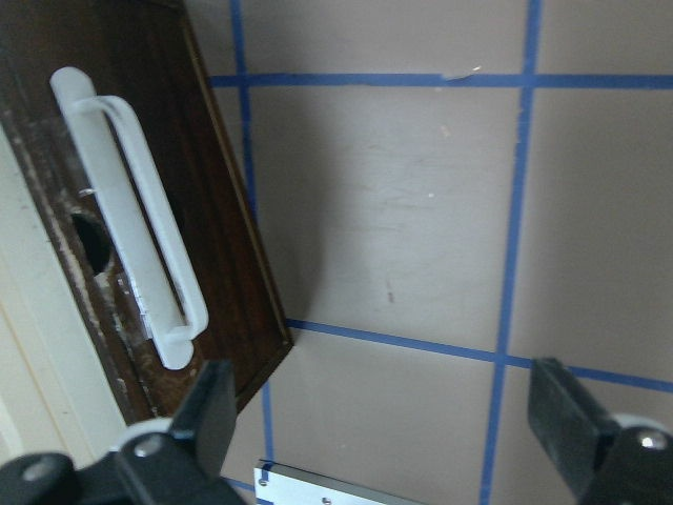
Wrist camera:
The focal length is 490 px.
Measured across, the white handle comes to 4 centimetres.
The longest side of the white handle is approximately 20 centimetres.
